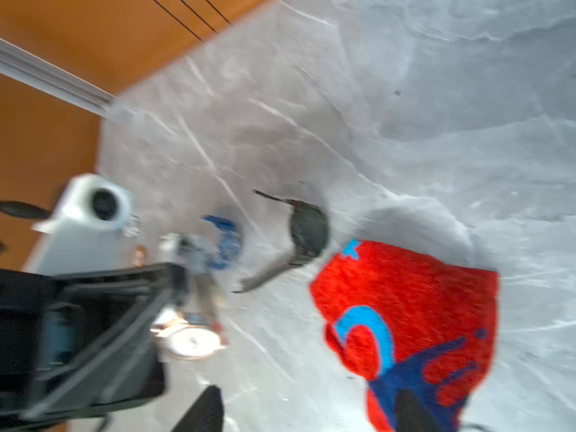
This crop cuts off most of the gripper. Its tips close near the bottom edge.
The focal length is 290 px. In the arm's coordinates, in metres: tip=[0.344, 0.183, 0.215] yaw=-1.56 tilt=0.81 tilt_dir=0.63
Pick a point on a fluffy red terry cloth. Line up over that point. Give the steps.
Fluffy red terry cloth: at (407, 309)
Spot straight below the gripper: (412, 347)
Error right in the image ~ -0.005 m
Error up in the image ~ 0.024 m
Image right, in the arm's axes = (cos(yaw), sin(yaw)) = (cos(-1.56), sin(-1.56)) = (0.011, -1.000)
Image up, in the arm's axes = (-sin(yaw), cos(yaw)) = (1.000, 0.011)
Move = error right * image right + error up * image up = -0.005 * (0.011, -1.000) + 0.024 * (1.000, 0.011) = (0.024, 0.005) m
Goal = tip + move = (0.344, 0.183) + (0.024, 0.005) = (0.368, 0.188) m
Distance to move = sqrt(0.024**2 + 0.005**2) = 0.025 m
Lined up to begin with (within 0.02 m)? 0.025 >= 0.02, so no
